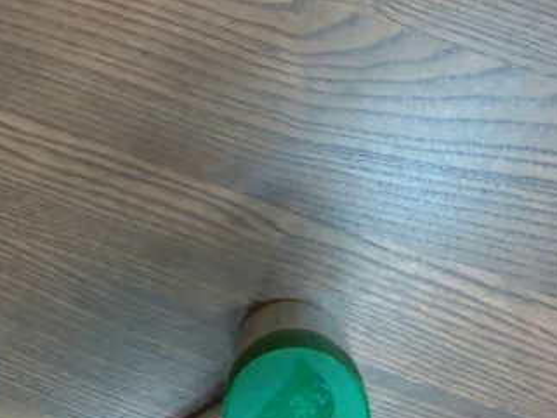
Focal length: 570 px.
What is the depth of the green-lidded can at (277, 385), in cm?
24.9
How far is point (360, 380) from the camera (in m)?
0.247
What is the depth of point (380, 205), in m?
0.327
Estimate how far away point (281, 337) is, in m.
0.257
